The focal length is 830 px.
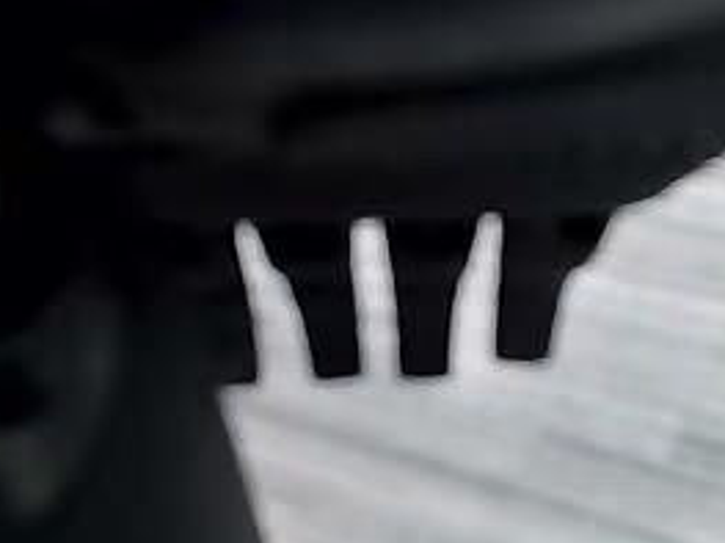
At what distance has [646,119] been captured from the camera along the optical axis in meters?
0.06

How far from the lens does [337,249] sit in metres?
0.10

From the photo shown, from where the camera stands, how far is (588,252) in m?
0.12

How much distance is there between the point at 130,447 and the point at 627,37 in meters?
0.04

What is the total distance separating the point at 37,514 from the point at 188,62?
28 millimetres

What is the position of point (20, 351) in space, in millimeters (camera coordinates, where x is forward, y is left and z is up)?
(48, 19, -5)

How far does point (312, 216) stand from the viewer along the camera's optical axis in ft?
0.21

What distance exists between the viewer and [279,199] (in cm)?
6.0

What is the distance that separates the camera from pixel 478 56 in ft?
0.16

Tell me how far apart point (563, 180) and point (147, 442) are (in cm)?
3.4

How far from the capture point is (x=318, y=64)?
0.05m

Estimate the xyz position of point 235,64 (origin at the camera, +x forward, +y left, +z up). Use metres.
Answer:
(0.050, 0.007, 0.012)

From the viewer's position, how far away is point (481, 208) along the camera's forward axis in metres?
0.06

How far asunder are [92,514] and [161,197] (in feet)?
0.07

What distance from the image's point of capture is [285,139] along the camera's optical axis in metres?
0.06

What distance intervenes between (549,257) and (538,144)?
55 mm

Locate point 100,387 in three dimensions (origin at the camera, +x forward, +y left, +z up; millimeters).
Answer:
(51, 16, -7)
